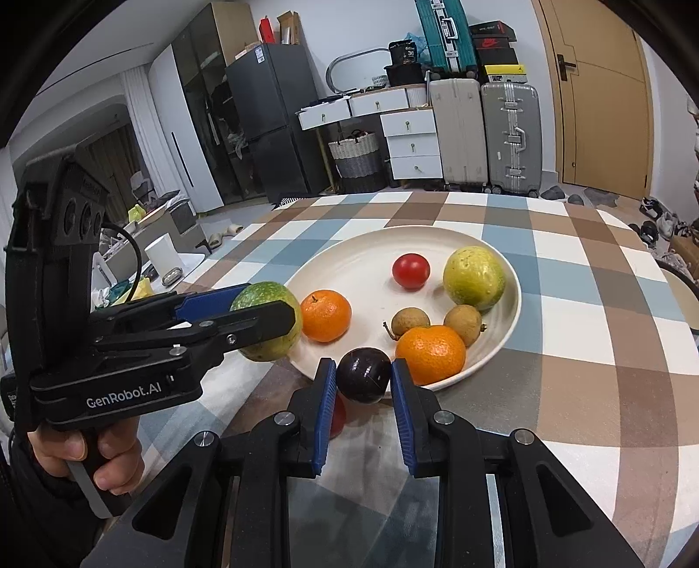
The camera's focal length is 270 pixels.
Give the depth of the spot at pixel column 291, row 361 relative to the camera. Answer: Around 0.170 metres.
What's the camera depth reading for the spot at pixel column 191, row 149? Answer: 2.447 metres or so.
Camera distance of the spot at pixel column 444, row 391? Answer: Roughly 0.157 metres from the viewpoint.
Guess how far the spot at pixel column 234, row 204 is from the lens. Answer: I'd say 3.045 metres.
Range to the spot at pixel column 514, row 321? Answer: The camera is 0.148 metres from the spot at pixel column 514, row 321.
